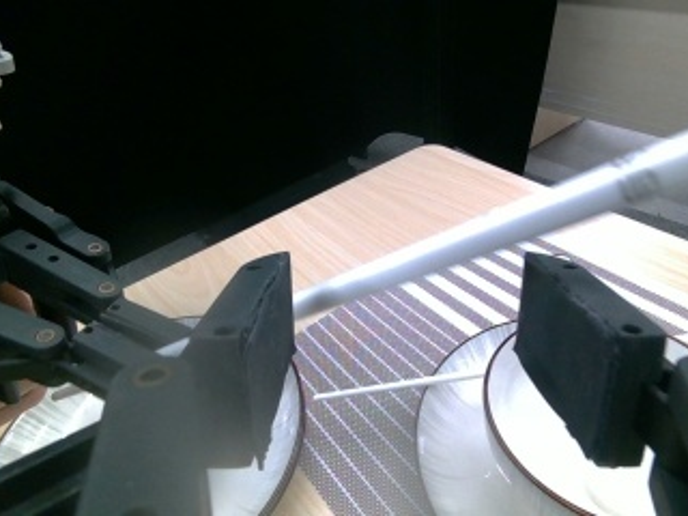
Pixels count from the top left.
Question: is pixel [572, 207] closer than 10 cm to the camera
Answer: yes

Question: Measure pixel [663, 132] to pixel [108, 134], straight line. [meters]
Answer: 1.537 m

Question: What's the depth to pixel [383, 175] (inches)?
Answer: 21.9 in

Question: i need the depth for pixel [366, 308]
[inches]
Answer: 15.2 in

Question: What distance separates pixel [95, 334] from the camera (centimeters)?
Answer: 14.6 cm

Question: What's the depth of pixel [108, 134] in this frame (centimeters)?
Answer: 114.0 cm

